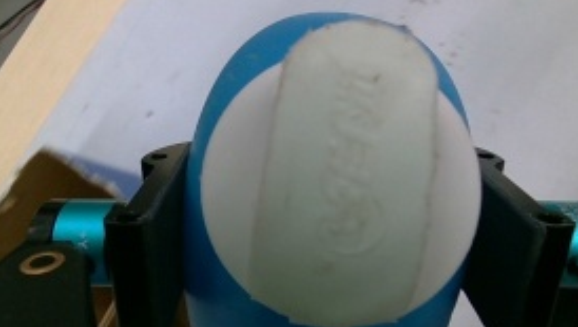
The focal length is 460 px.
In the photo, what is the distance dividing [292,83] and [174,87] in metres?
0.423

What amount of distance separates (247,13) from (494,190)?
0.423 meters

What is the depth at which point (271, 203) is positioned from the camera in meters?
0.062

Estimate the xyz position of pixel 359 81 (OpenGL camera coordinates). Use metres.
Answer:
(0.010, 0.011, -0.063)

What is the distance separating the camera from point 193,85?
1.516 ft

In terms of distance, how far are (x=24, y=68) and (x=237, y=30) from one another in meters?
0.243

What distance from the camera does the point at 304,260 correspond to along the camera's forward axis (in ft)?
0.207

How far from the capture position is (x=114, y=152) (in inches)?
18.04

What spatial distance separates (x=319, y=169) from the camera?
0.061 metres

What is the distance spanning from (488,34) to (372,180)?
45.1 centimetres

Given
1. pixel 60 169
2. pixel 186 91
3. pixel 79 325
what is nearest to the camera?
pixel 79 325

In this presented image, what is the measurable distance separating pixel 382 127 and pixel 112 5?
0.505m

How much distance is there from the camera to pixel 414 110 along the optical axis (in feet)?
0.205

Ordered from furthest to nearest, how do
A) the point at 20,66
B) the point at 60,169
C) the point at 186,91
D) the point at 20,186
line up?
the point at 20,66 > the point at 186,91 > the point at 60,169 > the point at 20,186

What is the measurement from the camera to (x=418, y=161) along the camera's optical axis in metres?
0.062

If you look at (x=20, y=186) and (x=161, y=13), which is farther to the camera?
(x=161, y=13)

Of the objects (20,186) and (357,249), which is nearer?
(357,249)

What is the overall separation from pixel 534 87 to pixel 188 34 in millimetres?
345

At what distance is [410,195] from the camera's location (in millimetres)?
62

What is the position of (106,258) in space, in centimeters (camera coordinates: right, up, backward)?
(-3.1, -1.6, -7.7)

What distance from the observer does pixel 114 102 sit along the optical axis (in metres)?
0.465

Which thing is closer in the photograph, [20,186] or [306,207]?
[306,207]

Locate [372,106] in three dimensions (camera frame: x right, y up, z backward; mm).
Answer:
(11, 8, -62)
